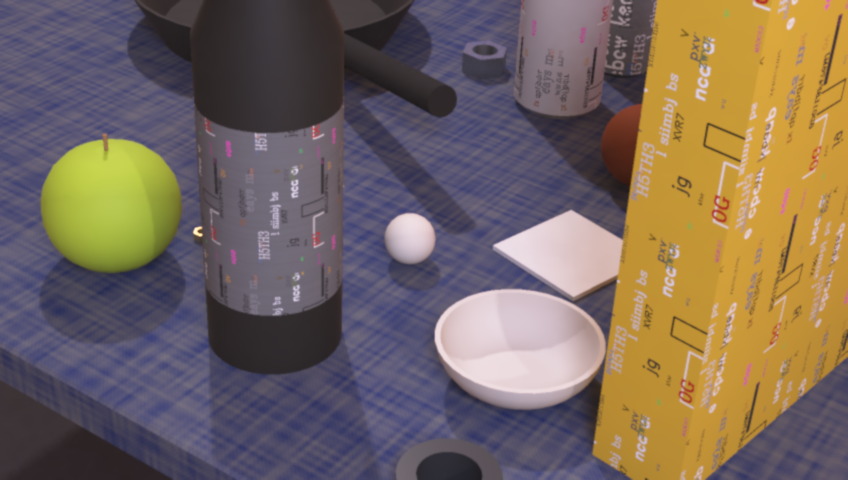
- Distance of the bowl @ 519,348 from the lens in cm? Format: JSON
- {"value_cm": 76}
- Is the spot at pixel 500,57 less than 50 cm out from the lens? Format: JSON
- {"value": false}
- How far does the tile @ 566,254 lie from the point of view of this shot in cm? Format: JSON
- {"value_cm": 84}
- How far away does the nut @ 484,59 sit from the point where this was shot in cm? Format: JSON
- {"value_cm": 104}
- Work out how far the ball @ 409,238 is from the camera's viewpoint. (in cm) Format: JSON
- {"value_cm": 81}
- Determine the distance from the spot at pixel 214,279 to the spot at pixel 596,385. (in cm) Format: JSON
- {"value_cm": 22}
- I want to know how far the spot at pixel 412,239 is from the camera. (in cm) Format: JSON
- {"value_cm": 81}
- I want to know how far the spot at pixel 634,478 is from the camera. (in cm) Format: JSON
- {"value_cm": 67}
